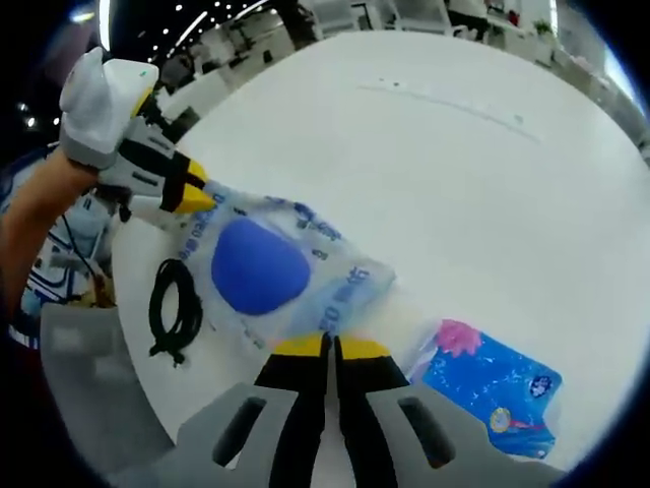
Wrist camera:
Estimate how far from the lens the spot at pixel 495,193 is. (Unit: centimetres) 15.0 centimetres
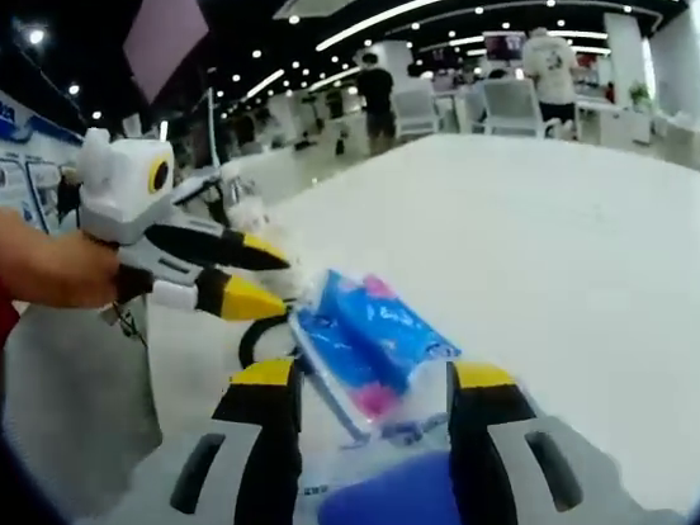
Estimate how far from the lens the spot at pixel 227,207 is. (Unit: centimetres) 34.7 centimetres
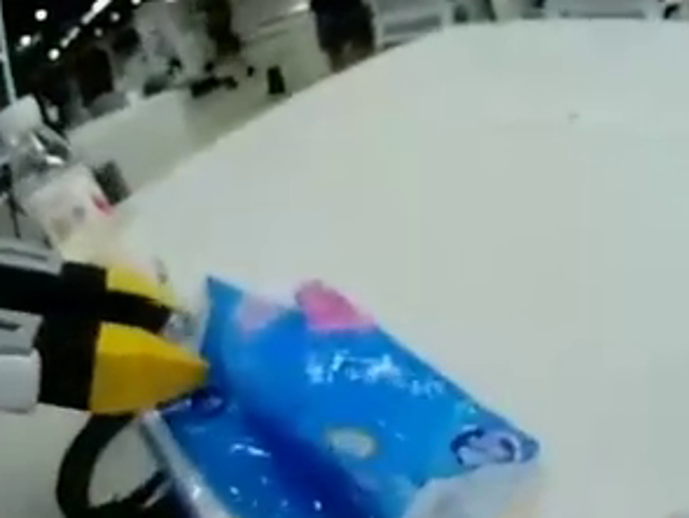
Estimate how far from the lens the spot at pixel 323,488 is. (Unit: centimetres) 13.8 centimetres
